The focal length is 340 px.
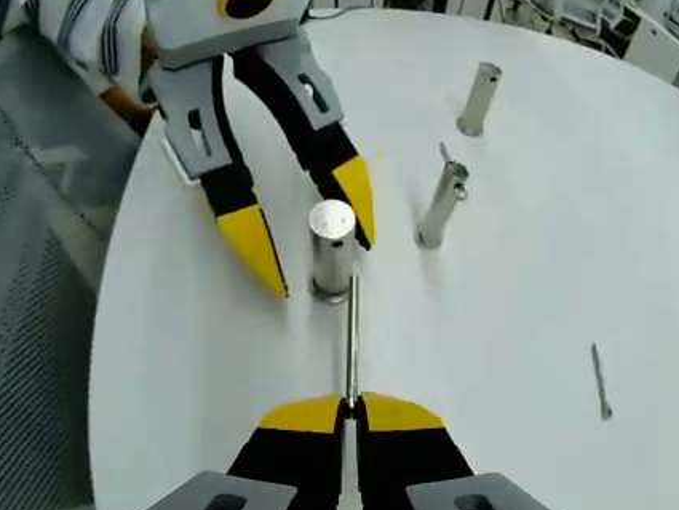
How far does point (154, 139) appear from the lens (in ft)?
0.84

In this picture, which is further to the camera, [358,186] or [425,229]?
[425,229]

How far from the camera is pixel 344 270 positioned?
163mm

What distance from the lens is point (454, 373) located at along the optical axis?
16.9 centimetres

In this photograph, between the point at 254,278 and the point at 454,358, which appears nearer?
the point at 454,358

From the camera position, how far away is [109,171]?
22.8cm

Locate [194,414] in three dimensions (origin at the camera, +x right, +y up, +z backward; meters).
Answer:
(-0.077, -0.085, -0.153)

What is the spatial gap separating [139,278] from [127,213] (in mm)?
61

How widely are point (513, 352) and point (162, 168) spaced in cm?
28.0

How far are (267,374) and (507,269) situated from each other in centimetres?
15.9

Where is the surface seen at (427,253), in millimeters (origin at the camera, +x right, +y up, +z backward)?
(54, 1, -205)

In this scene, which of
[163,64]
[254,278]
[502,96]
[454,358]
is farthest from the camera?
[502,96]

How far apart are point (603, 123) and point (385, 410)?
1.409ft

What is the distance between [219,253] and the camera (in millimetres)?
201

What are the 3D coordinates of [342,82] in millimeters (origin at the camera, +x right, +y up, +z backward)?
(3, 167, -298)

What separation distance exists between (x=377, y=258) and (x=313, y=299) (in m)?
0.05

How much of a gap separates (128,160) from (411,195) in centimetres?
23.9

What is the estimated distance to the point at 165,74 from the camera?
132mm

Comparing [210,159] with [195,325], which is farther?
[195,325]

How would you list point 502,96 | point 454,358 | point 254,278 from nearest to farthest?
point 454,358 < point 254,278 < point 502,96

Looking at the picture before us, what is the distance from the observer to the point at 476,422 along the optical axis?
0.15m

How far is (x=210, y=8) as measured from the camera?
10.3 cm

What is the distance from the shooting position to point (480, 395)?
0.531 feet
